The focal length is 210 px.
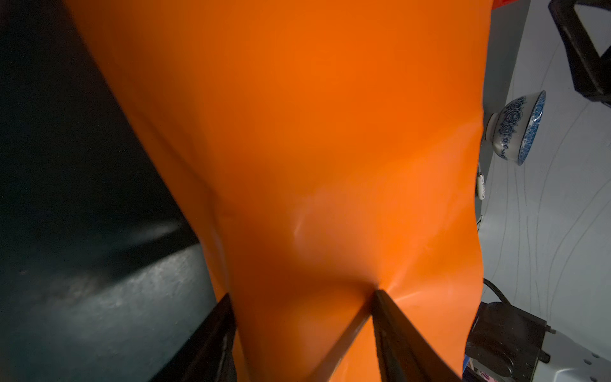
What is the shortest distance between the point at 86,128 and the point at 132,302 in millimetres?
75

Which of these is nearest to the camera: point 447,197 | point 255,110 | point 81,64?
point 255,110

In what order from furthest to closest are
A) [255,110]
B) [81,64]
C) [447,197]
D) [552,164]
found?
[552,164], [447,197], [81,64], [255,110]

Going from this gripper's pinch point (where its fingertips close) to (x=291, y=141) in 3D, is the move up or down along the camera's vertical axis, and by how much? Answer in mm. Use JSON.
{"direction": "up", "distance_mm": 61}

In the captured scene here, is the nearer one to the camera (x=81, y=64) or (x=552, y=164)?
(x=81, y=64)

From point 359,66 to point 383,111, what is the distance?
1.4cm

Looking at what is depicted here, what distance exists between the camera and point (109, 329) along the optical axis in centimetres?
9.8

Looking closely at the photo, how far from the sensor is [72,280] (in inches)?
3.38

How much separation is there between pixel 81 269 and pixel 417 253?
14.5cm

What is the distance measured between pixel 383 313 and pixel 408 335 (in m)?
0.011

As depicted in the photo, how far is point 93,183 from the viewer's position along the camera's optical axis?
0.272 ft

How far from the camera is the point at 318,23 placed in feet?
0.166

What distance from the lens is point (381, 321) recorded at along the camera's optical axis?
0.076 meters

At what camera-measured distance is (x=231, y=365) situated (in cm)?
8.1

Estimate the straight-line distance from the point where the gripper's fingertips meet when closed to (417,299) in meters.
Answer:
0.063

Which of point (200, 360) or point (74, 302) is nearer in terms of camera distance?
point (200, 360)

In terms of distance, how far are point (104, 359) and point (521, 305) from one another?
0.838m

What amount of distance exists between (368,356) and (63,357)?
0.129 metres

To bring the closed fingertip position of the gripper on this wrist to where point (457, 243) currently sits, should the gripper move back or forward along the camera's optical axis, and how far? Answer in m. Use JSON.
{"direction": "forward", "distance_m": 0.027}

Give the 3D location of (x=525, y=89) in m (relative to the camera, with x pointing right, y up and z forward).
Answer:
(0.457, 0.179, 0.434)

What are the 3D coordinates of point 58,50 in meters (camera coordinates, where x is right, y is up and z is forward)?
(-0.081, 0.041, 0.070)

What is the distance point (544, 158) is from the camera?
449mm

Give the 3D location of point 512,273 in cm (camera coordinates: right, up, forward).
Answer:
(54.7, -21.7, 55.3)

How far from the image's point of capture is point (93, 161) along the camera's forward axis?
82 millimetres

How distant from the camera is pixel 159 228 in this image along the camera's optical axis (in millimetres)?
101

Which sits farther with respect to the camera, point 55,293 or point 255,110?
point 55,293

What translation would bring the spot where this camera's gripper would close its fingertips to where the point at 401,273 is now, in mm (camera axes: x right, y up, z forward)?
(46, 12, 4)
